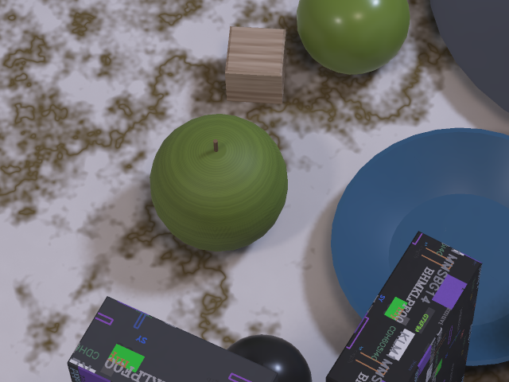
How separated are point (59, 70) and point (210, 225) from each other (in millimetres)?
182

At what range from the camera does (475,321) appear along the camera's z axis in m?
1.146

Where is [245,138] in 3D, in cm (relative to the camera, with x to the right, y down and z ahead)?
(-0.5, -3.0, 113.2)

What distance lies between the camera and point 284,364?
1.080m

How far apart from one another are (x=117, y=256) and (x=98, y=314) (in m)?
0.224

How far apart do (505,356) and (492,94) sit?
0.589 feet

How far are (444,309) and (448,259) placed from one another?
0.091 ft

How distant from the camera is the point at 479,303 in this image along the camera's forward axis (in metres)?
1.151

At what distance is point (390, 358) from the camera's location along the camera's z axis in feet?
3.093

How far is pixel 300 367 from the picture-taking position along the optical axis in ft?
3.568

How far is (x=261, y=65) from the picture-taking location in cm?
120.0

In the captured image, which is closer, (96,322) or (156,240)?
(96,322)

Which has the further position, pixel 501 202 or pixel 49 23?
pixel 49 23

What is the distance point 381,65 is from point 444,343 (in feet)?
0.926

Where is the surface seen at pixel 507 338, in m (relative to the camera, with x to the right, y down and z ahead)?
(0.146, 0.085, 1.129)

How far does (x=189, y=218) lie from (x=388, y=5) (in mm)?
187

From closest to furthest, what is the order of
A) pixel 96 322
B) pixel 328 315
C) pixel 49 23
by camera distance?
pixel 96 322, pixel 328 315, pixel 49 23

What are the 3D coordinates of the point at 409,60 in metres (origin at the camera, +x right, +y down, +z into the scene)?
(0.098, -0.082, 1.241)

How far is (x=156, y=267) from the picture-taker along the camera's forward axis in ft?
3.849

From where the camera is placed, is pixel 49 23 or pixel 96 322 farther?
pixel 49 23

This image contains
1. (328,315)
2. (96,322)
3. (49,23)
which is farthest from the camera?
(49,23)

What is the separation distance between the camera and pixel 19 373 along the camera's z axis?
3.743ft

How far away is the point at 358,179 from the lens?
1172 millimetres
